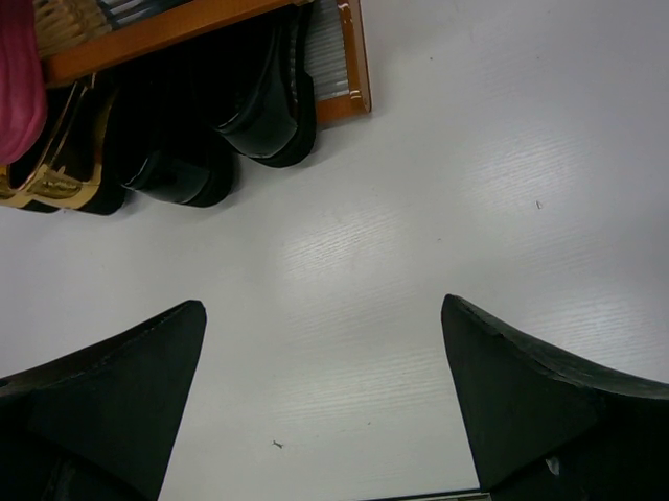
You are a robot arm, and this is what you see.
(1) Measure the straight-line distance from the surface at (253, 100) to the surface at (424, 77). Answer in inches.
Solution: Close to 6.8 inches.
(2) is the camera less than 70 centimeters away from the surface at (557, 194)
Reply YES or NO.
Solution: YES
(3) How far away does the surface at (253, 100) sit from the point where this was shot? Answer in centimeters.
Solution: The depth is 31.9 centimeters.
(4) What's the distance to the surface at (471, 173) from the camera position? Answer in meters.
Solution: About 0.383 meters.
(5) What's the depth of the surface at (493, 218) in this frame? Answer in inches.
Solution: About 14.9 inches from the camera.
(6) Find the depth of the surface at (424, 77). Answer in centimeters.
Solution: Maybe 39.1 centimeters.
